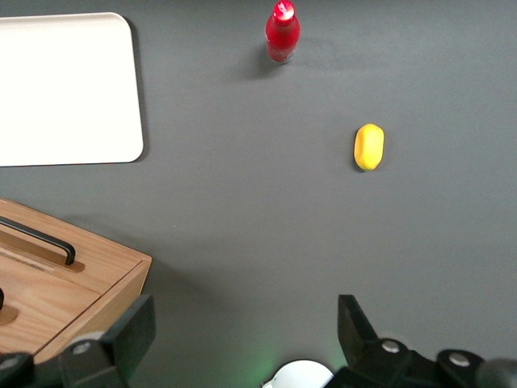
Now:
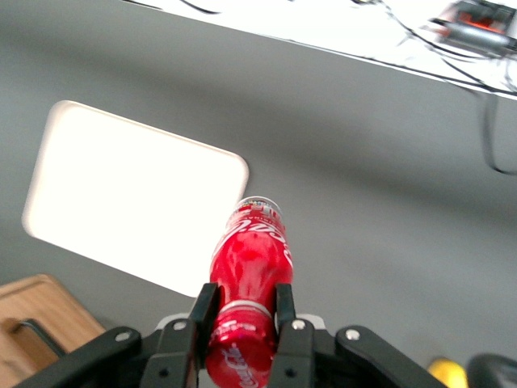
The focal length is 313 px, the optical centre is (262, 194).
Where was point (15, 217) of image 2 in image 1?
out of view
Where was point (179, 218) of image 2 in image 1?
[79, 94]
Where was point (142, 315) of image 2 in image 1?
[87, 195]
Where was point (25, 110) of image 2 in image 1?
out of view
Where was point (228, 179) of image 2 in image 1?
[105, 40]
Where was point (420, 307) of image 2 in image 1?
[313, 88]
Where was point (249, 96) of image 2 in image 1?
out of view
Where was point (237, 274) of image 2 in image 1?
moved
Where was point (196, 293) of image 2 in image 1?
[123, 155]
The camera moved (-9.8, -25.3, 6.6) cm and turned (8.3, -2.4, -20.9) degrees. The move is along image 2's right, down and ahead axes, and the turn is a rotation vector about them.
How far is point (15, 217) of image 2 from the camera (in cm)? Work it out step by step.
Match in image 1: out of view, so can't triangulate
Depth by eye ≈ 59.5 cm
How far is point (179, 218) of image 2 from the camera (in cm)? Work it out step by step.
Match in image 1: (79, 94)
Lens distortion: small
With the camera's turn undone = (79, 94) rotated by (-8.3, 2.4, 20.9) degrees = (140, 91)
Shift in y = 91 - 218 = -127 px
Pixels from centre = 91 - 194 = -103 px
Depth = (focal length * move down - pixels from centre * move ahead) / shift = (313 * (-25.3) - (-103) * 6.6) / (-127) = (-7918.9 - (-679.8)) / (-127) = -7239.1 / (-127) = 57.0 cm
